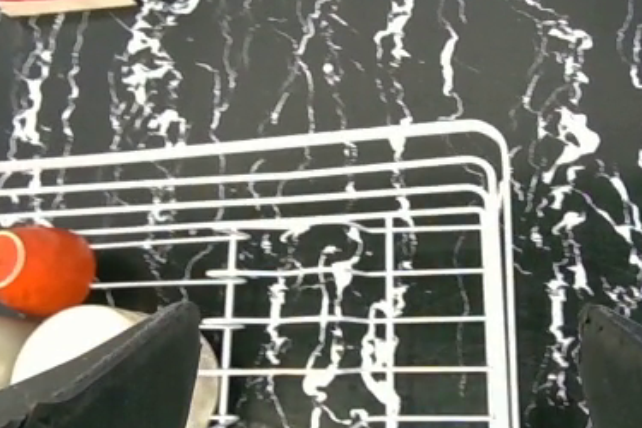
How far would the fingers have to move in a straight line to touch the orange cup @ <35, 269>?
36.2 cm

